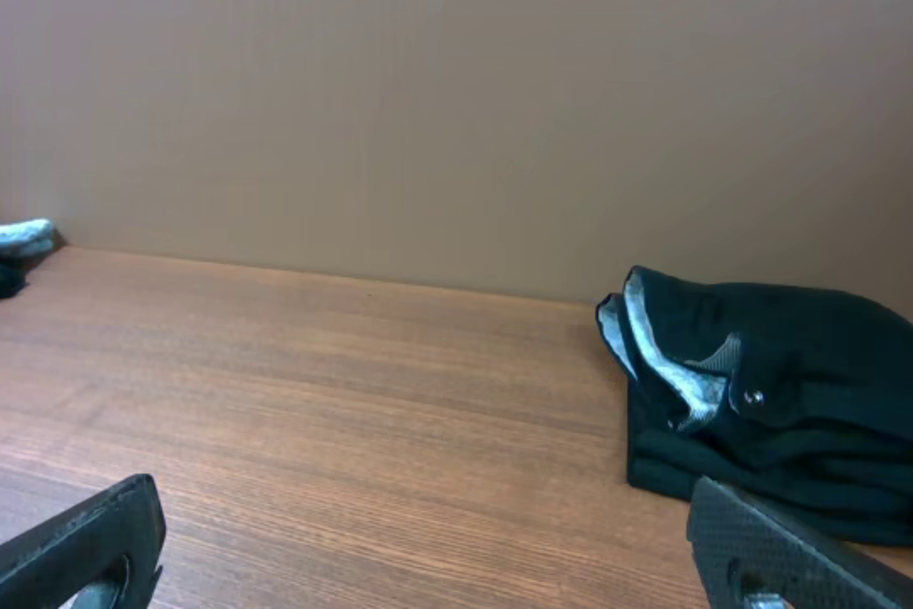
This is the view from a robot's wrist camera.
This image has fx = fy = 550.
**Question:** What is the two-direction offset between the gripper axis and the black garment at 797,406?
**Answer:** You'd move 240 millimetres to the right and 144 millimetres down.

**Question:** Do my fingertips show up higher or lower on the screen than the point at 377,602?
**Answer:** The fingertips are higher in the picture.

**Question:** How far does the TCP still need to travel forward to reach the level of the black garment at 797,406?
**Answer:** Still 234 millimetres.

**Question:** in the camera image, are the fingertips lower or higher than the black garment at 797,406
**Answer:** The fingertips are lower in the camera image.

